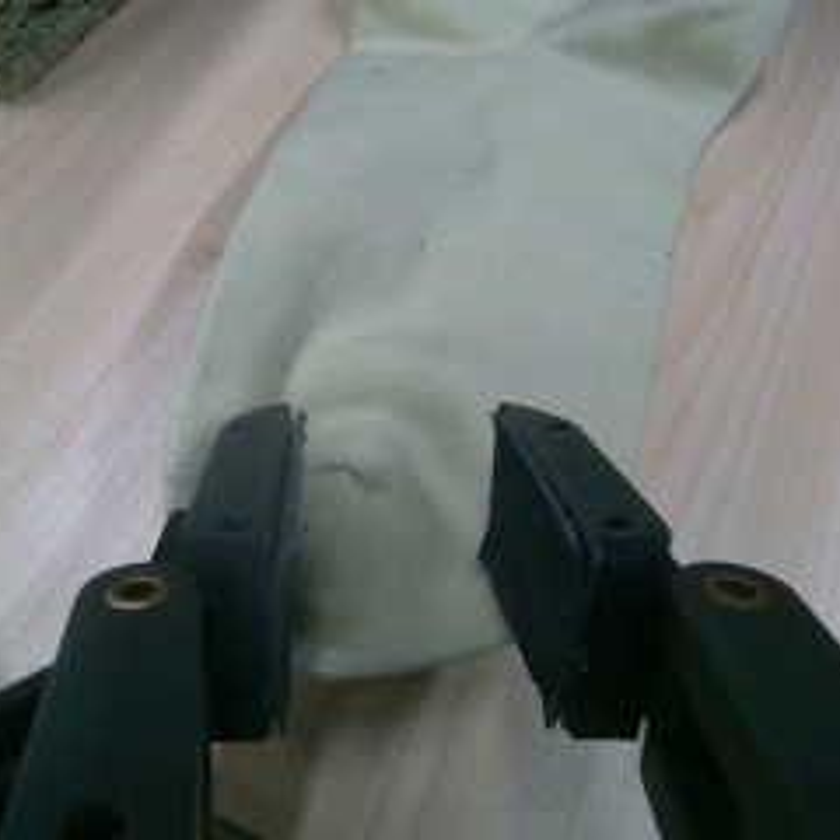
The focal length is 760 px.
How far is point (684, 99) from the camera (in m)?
0.170
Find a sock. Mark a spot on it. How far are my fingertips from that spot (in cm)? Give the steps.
Where the fingertips would meet: at (392, 463), depth ≈ 11.2 cm
Sock: at (442, 281), depth ≈ 13.7 cm
Ahead = object depth − fingertip depth = 13.7 − 11.2 = 2.5 cm
Right of the fingertips ≈ 1.2 cm
Down from the fingertips ≈ -3.1 cm
Total distance = √(ahead² + right² + down²) = √(2.5² + 1.2² + (-3.1)²) = 4.2 cm
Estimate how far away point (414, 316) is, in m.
0.120
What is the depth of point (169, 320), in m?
0.128
